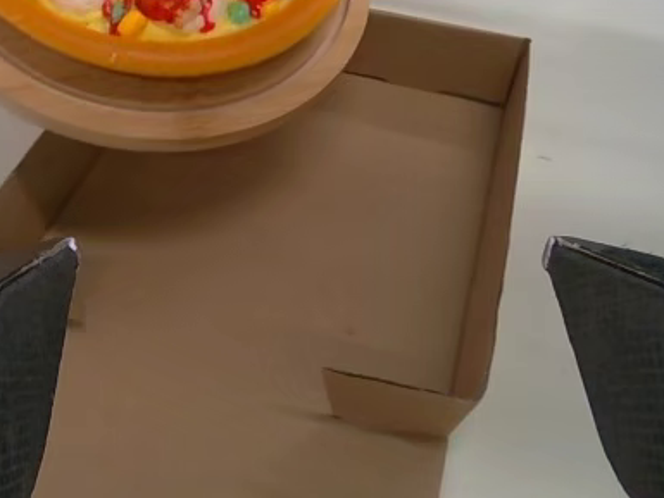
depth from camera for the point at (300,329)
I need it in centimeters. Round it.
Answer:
26 cm
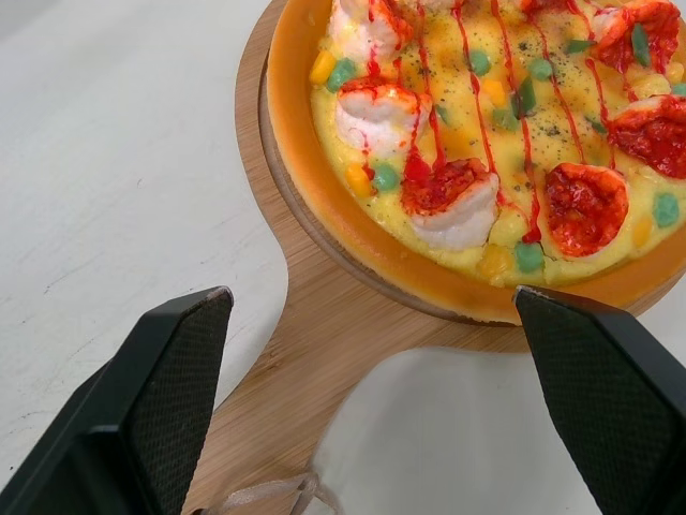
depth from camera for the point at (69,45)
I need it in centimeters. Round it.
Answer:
18 cm
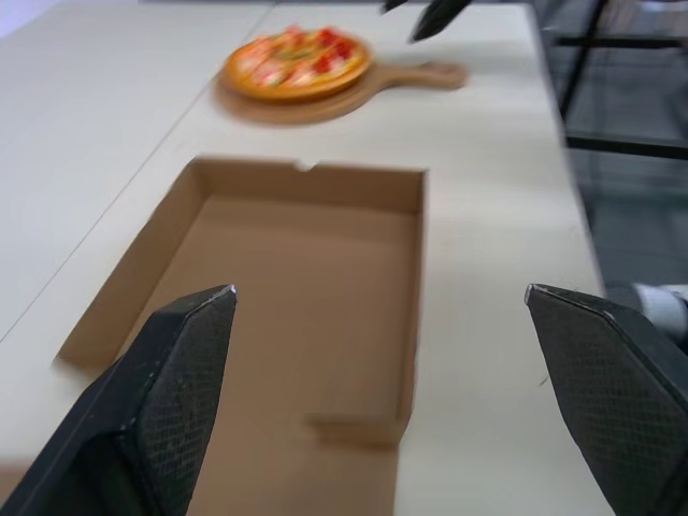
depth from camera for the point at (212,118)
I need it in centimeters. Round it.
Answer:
47 cm
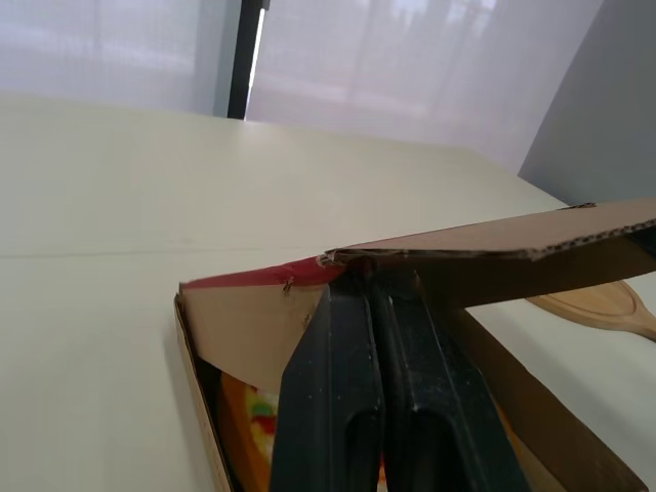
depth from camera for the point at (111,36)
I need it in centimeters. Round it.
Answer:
67 cm
